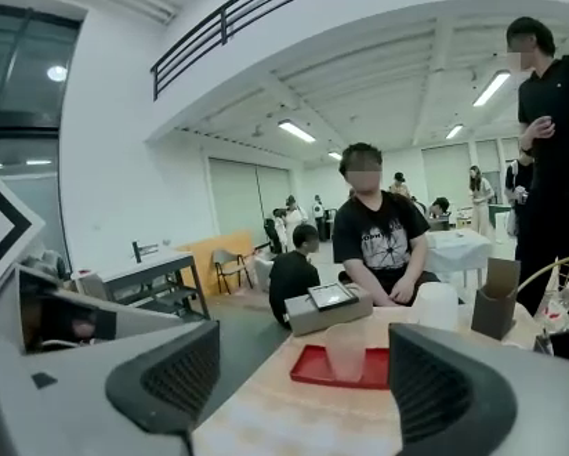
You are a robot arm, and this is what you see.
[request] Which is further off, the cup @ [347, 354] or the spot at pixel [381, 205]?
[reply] The spot at pixel [381, 205]
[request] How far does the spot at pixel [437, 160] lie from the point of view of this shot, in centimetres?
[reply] 423.6 cm
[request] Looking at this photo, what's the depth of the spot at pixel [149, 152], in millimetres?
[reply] 2661 mm
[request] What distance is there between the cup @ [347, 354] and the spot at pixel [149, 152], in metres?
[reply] 3.373 m
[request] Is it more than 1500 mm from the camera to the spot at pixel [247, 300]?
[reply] Yes
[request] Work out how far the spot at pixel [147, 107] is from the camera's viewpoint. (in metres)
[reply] 2.551 m
